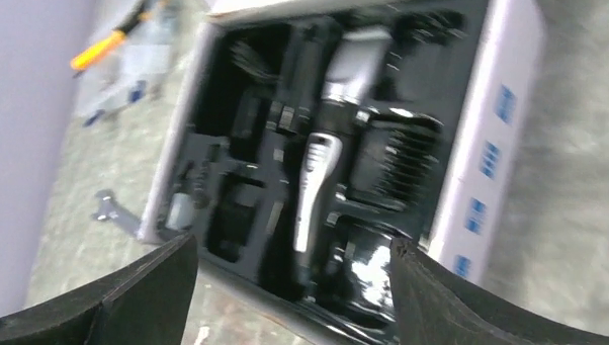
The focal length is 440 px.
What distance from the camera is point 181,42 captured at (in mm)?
561

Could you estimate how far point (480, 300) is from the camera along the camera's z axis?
0.292ft

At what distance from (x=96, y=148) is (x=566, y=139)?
0.634 meters

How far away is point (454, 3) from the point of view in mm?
233

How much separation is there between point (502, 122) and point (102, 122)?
0.616 metres

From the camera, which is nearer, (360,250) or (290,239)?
(360,250)

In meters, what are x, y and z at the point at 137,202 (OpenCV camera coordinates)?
(-0.205, 0.037, 0.537)

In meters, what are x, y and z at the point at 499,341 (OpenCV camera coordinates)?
(0.029, 0.025, 0.063)

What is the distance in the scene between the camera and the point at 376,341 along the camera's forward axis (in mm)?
211

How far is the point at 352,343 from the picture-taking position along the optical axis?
0.219m

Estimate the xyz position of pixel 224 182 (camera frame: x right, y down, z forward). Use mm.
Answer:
(-62, 8, 340)

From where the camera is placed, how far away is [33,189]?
0.770 metres

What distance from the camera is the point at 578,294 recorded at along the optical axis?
0.207 m

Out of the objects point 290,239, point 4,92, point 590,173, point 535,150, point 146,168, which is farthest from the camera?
point 4,92

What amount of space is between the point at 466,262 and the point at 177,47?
0.469 m

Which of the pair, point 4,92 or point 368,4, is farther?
point 4,92

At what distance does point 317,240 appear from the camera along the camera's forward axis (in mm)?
265

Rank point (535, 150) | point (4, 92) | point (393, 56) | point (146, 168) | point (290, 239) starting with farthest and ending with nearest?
point (4, 92) → point (146, 168) → point (290, 239) → point (393, 56) → point (535, 150)

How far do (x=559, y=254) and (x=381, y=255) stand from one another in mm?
89

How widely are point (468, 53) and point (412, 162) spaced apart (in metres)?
0.061

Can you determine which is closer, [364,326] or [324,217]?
[364,326]

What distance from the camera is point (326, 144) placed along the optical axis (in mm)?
275

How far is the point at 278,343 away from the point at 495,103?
22.8 centimetres
